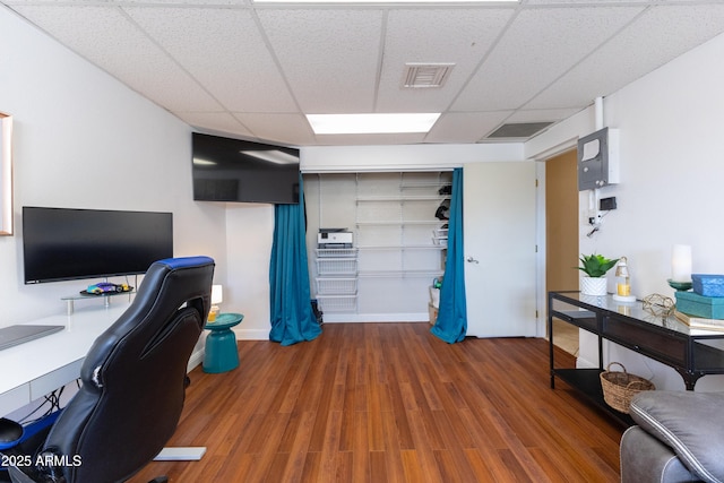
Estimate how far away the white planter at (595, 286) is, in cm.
201.0
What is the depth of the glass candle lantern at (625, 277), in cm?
189.4
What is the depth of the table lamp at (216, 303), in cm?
262.7
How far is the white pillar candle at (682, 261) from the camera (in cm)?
155.1
